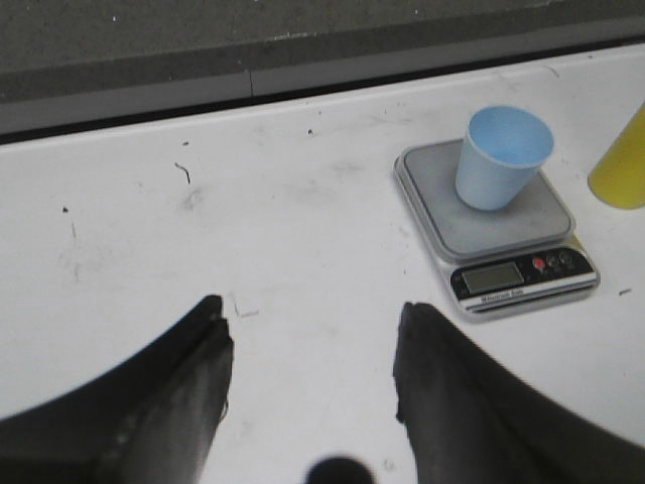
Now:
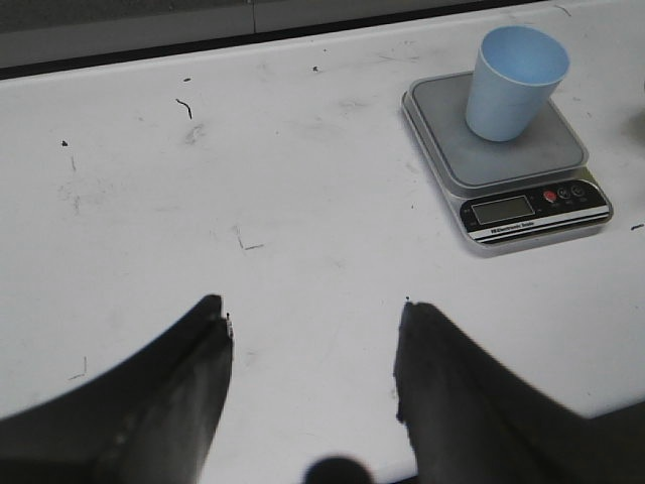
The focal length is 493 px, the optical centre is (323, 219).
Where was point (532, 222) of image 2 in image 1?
[521, 290]
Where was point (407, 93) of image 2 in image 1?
[399, 159]
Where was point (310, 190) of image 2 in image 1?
[305, 255]
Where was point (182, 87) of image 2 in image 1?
[181, 151]
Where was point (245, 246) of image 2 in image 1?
[241, 313]
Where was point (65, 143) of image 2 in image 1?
[65, 210]
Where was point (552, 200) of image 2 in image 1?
[541, 267]
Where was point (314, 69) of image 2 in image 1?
[309, 132]
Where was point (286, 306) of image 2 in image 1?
[280, 377]
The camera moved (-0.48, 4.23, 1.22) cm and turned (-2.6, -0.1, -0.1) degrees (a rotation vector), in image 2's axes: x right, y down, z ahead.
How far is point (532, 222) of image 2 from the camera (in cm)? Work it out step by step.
In image 1: (521, 290)
Lens distortion: small
Corrected for the turn = (521, 290) rotated by (2.6, 0.1, 0.1) degrees = (521, 268)
Shift in y = 268 − 222 = 46 px
Pixels from centre = 268 − 219 = 49 px
Depth = (focal length × move down − pixels from centre × move ahead) ÷ shift = (493 × 4.23 − 49 × 1.22) ÷ 46 = (2085.39 − 59.78) ÷ 46 = 2025.61 ÷ 46 = 44.0 cm
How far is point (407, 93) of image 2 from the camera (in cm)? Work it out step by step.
In image 1: (399, 159)
Lens distortion: small
Corrected for the turn = (399, 159) rotated by (2.6, 0.1, 0.1) degrees = (401, 136)
Shift in y = 136 − 93 = 43 px
Pixels from centre = 136 − 219 = -83 px
Depth = (focal length × move down − pixels from centre × move ahead) ÷ shift = (493 × 4.23 − (-83) × 1.22) ÷ 43 = (2085.39 − (-101.26)) ÷ 43 = 2186.65 ÷ 43 = 50.9 cm
